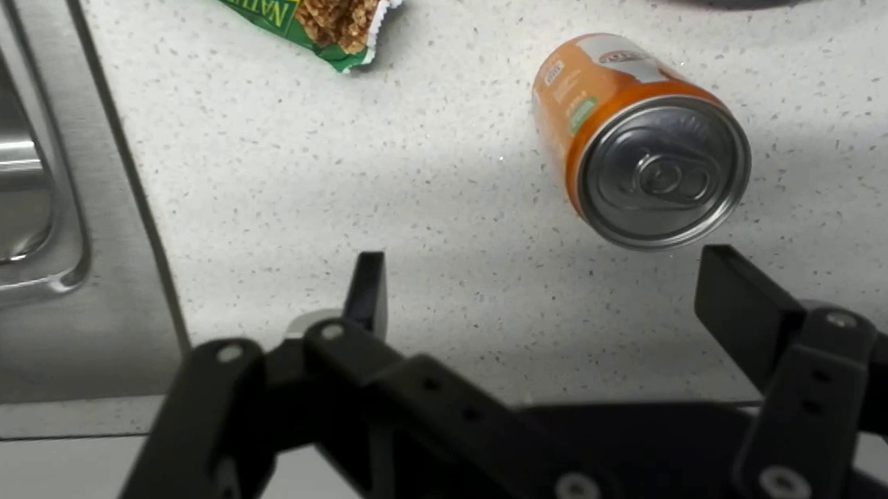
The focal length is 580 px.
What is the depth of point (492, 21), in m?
0.260
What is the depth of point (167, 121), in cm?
28.8
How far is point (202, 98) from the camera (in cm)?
28.2
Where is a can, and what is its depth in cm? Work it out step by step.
Pixel: (641, 134)
Edges: (584, 220), (678, 74)
Size in the image = √((678 - 584)² + (220 - 74)²) = 174 px
Real size ≈ 5.4 cm
Depth = focal length × real size / size in the image = 580 × 5.4 / 174 = 18.0 cm
